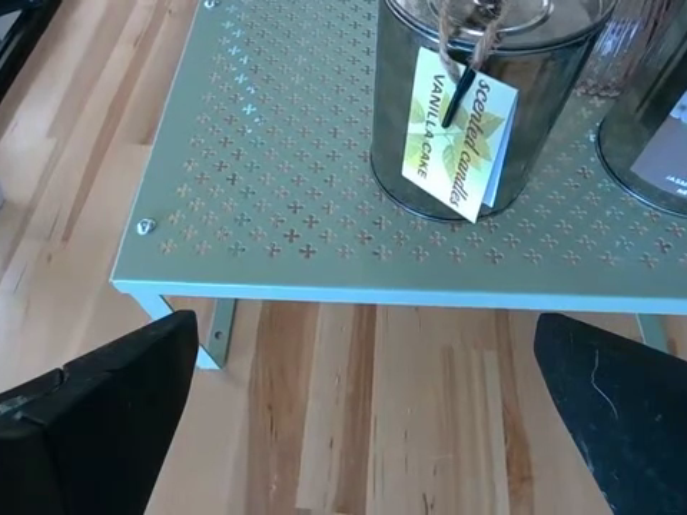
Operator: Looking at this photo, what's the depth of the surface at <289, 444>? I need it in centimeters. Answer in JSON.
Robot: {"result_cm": 30.9}
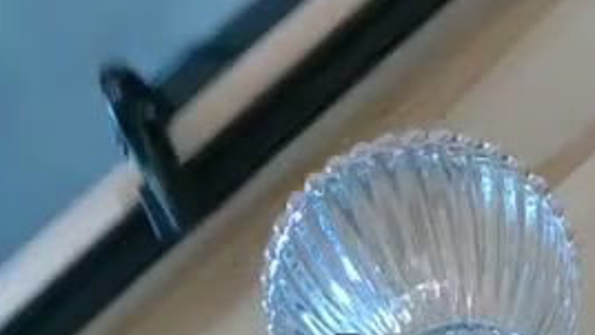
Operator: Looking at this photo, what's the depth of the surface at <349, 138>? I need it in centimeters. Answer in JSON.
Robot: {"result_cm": 33.1}
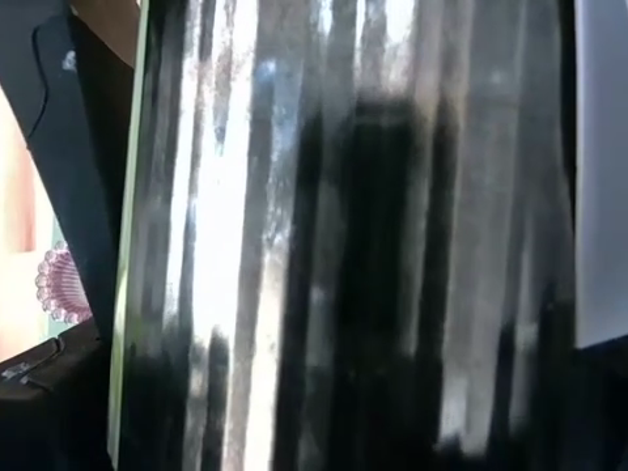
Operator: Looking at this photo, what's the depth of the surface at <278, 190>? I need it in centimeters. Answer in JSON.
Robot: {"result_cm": 5.9}
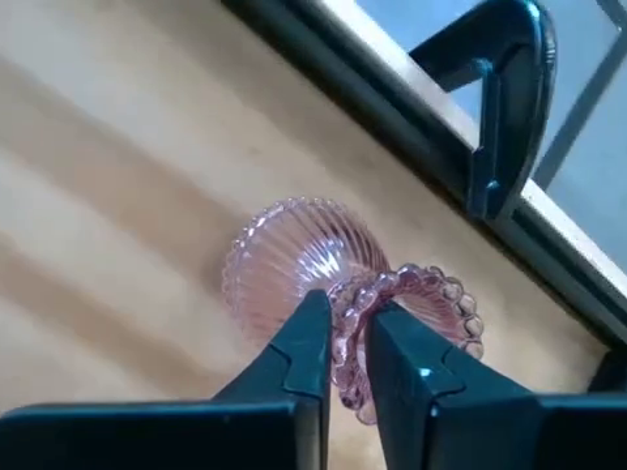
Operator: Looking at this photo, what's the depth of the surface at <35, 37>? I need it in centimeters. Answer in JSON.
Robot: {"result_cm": 14.6}
